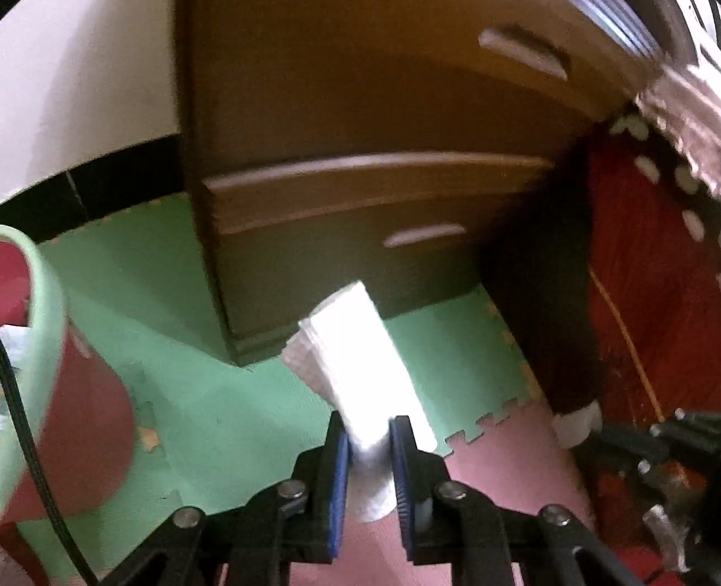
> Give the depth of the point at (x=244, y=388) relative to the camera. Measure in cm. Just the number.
39.2
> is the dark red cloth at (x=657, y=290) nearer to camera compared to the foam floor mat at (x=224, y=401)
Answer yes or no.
Yes.
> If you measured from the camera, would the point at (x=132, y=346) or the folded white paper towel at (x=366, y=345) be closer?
folded white paper towel at (x=366, y=345)
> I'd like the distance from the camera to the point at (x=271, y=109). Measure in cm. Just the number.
14.6
